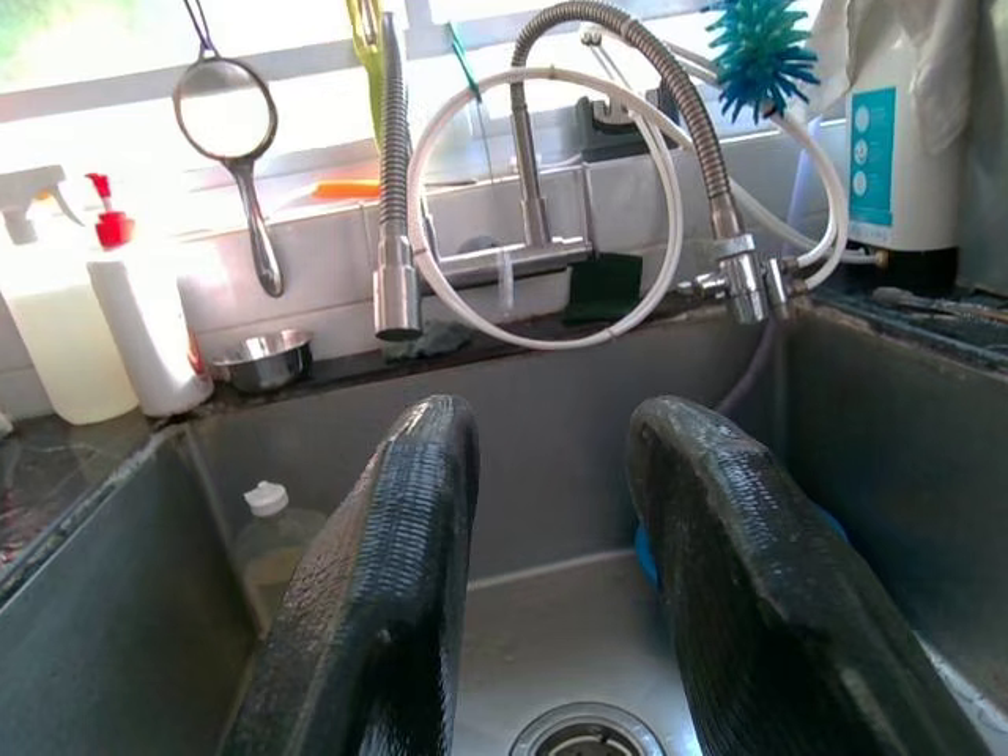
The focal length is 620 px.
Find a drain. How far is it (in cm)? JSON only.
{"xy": [575, 728], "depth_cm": 44.4}
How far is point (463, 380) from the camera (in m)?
0.527
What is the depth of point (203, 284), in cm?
54.7
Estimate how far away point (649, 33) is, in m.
0.382
